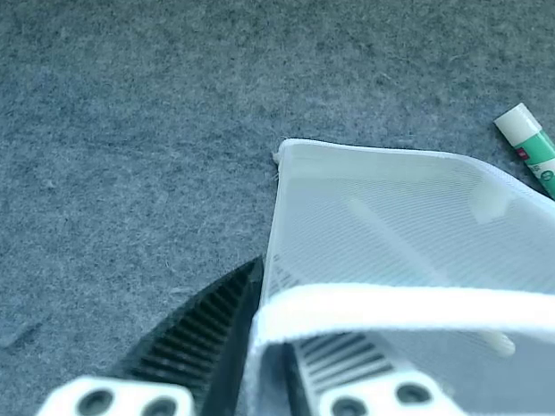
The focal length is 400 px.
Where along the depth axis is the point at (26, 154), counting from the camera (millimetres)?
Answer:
293 mm
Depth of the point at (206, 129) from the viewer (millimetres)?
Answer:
290 mm
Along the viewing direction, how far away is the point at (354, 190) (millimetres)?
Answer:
266 mm
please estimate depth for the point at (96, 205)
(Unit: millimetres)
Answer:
286 mm
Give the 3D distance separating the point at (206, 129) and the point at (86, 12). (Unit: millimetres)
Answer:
131 mm
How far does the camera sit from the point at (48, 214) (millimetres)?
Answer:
287 mm
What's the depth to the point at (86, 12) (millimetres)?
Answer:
305 mm
